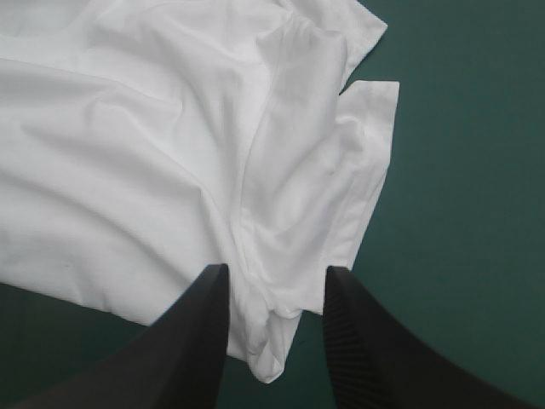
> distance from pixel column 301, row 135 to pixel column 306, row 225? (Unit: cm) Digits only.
7.0
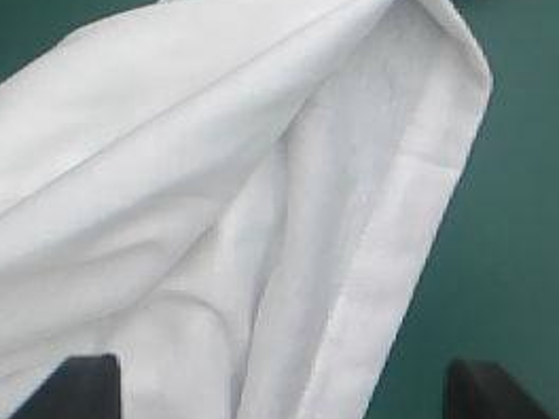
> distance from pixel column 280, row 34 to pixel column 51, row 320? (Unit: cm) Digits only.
11.4
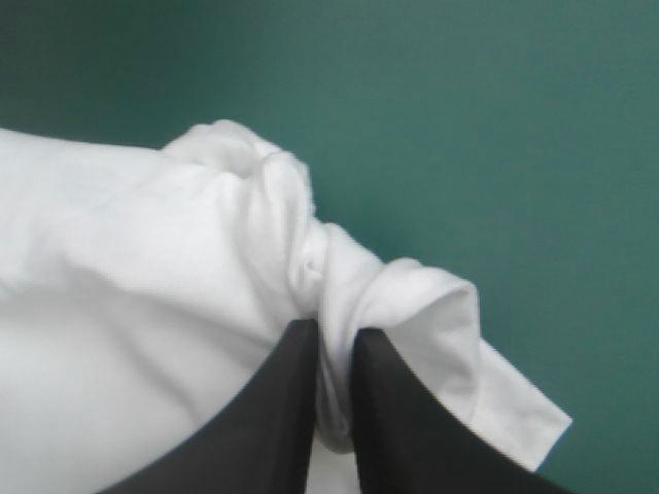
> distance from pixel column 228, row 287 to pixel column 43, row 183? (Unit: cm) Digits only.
6.8
